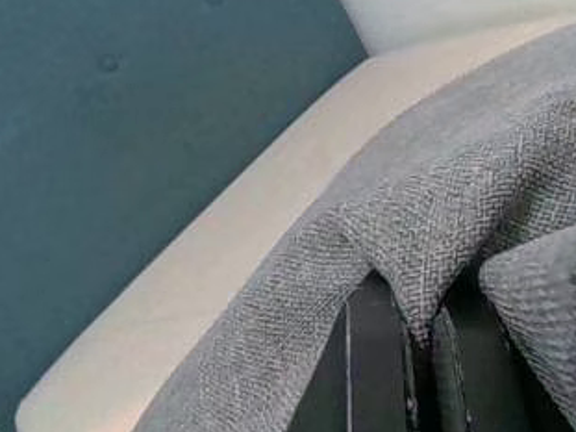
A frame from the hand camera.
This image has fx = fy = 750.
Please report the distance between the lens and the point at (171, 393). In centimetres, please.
14.8cm
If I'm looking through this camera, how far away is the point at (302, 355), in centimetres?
11.6cm
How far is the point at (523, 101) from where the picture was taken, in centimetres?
14.1cm
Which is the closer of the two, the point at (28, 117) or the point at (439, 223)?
the point at (439, 223)
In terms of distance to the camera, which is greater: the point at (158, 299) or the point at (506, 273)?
the point at (158, 299)
